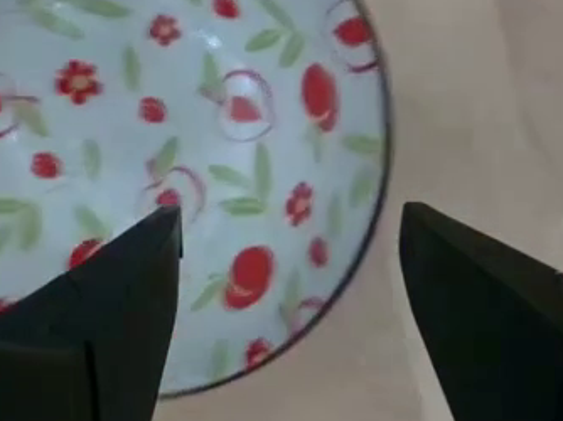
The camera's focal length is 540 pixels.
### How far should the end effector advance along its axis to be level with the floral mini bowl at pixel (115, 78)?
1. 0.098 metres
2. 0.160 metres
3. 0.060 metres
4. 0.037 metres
3

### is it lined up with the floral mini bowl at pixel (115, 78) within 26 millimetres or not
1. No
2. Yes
1

